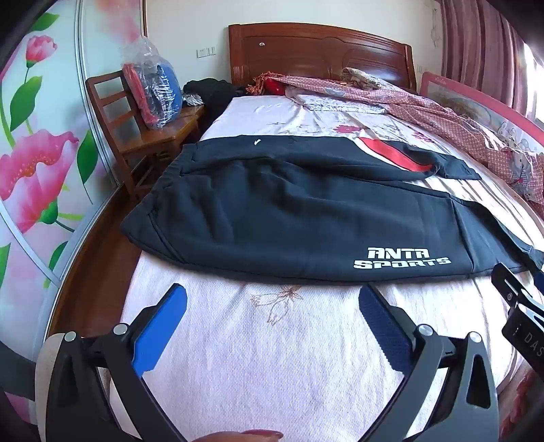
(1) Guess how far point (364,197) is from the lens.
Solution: ~30.3cm
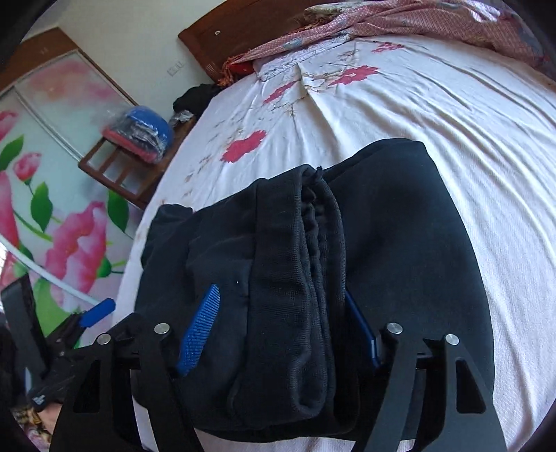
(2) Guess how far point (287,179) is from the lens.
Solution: ~12.4cm
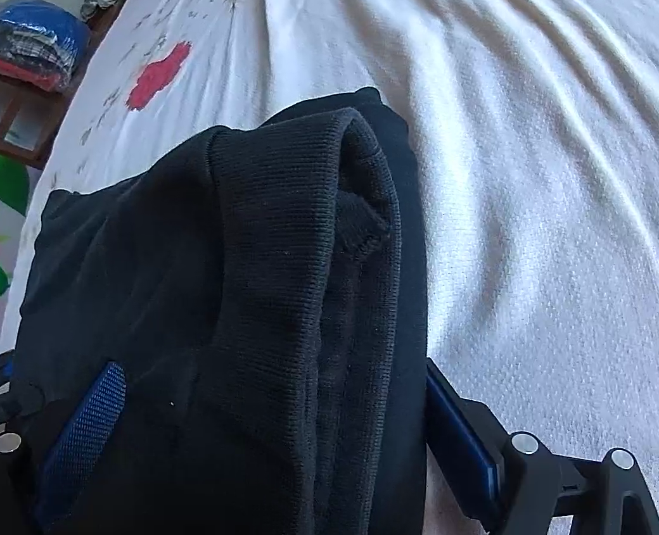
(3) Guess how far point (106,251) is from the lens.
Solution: ~14.6cm
